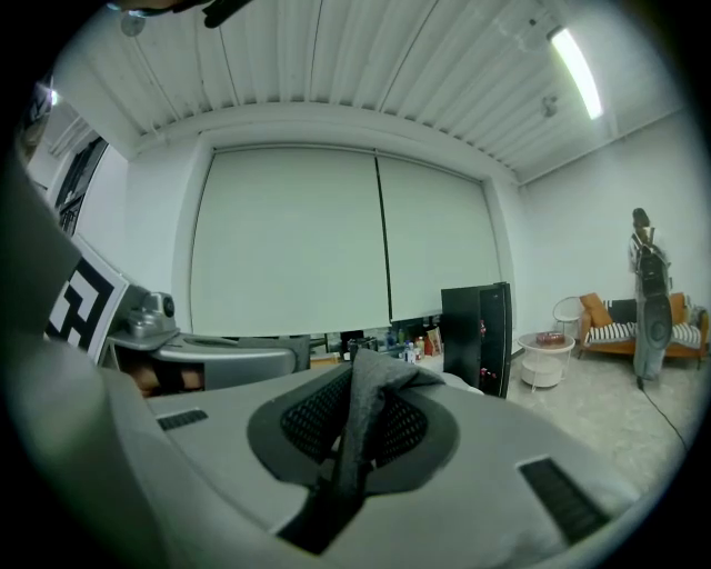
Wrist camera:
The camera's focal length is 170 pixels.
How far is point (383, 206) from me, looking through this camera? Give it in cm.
151 centimetres
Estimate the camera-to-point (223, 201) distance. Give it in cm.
116 centimetres
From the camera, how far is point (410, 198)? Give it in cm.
160 centimetres
